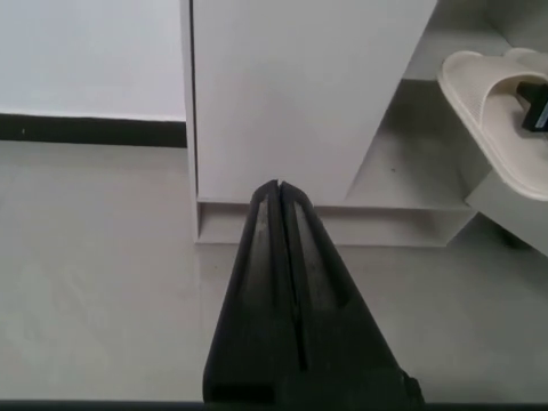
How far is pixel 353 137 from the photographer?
558mm

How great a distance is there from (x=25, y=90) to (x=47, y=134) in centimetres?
10.4

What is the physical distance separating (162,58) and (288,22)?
401 millimetres

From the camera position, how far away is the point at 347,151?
578mm

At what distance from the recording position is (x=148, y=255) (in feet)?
2.34

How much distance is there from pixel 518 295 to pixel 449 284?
15.1 centimetres

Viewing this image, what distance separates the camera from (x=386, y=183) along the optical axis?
73.3 cm

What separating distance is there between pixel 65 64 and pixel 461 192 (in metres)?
0.82

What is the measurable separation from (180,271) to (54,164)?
391 mm

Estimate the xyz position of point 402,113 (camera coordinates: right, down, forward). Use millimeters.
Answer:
(282, -204, 848)

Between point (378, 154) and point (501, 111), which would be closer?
point (501, 111)

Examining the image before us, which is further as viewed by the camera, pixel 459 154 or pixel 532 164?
pixel 459 154

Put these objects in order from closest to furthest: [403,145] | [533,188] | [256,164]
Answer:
[533,188] → [256,164] → [403,145]

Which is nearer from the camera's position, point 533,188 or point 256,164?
point 533,188

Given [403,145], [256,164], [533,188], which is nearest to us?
[533,188]

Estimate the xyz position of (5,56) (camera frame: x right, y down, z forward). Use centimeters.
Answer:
(-52.4, -29.1, 68.4)

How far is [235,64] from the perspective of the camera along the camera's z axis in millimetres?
445

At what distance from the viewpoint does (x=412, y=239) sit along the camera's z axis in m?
0.84

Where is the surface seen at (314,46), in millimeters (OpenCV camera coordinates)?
(46, -186, 440)

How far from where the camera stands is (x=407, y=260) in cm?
81.5

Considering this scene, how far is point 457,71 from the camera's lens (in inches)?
19.33

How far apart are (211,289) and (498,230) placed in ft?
2.20

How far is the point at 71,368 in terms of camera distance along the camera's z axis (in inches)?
22.37
